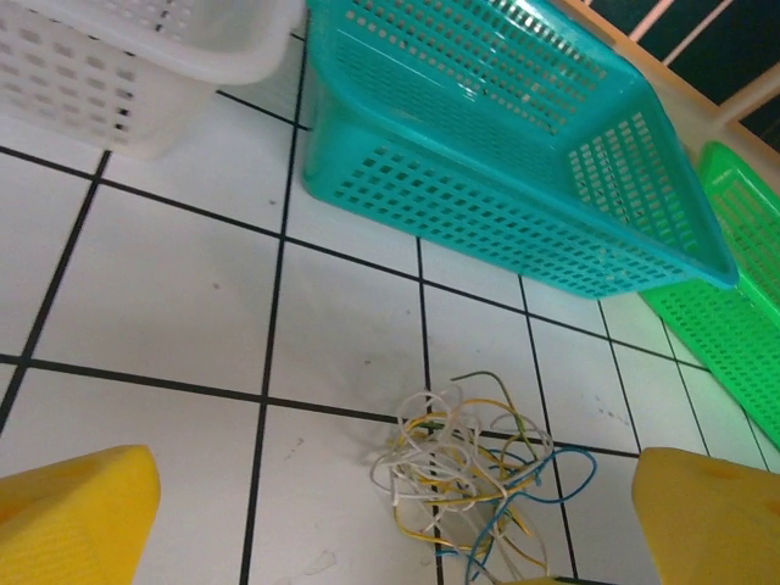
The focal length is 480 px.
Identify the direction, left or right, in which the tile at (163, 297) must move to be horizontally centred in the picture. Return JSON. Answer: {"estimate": "right"}
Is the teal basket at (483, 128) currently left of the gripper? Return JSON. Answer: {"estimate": false}
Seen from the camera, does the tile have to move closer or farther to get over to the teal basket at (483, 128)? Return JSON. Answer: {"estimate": "farther"}
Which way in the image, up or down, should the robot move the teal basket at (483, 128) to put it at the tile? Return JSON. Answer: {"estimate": "down"}
